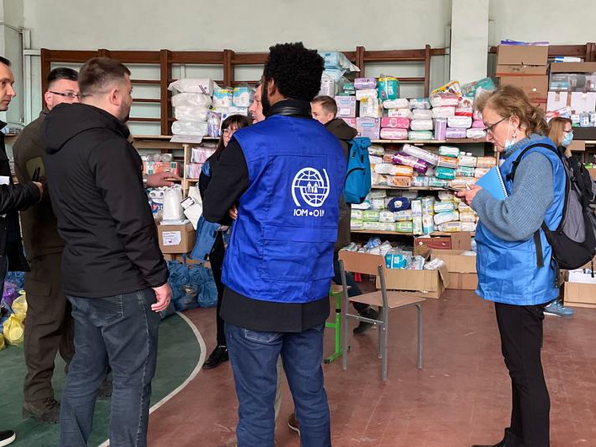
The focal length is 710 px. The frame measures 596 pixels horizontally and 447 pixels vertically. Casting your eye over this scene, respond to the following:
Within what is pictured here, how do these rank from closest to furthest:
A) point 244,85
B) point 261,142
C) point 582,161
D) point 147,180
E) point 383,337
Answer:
point 261,142 → point 147,180 → point 383,337 → point 582,161 → point 244,85

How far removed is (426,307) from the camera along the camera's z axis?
5.93m

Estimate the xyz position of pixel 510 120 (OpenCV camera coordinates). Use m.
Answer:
(0.82, -0.40, 2.72)

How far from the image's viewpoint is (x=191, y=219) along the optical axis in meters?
6.93

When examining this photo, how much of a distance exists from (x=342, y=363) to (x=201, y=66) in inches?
200

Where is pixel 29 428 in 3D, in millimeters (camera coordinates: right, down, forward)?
(-1231, 941, 3323)

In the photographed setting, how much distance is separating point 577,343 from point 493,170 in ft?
8.75

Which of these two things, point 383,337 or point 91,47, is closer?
point 383,337

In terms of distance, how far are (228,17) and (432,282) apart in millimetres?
4006

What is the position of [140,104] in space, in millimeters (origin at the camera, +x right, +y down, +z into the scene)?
(-1871, -1420, 8535)

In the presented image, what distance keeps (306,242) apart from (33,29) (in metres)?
7.64

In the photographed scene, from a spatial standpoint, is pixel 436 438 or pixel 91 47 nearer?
pixel 436 438

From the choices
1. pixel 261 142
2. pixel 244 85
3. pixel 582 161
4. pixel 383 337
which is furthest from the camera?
pixel 244 85

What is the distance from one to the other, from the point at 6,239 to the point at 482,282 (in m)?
1.90

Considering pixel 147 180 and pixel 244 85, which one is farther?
pixel 244 85

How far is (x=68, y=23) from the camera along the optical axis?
8628 millimetres

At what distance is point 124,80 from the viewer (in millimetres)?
2503

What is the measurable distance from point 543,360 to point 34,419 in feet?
9.80

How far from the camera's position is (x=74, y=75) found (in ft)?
10.9

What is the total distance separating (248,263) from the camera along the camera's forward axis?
2.23m

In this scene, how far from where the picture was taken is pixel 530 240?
103 inches

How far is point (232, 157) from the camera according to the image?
2.16m

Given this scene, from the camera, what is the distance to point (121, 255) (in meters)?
2.41
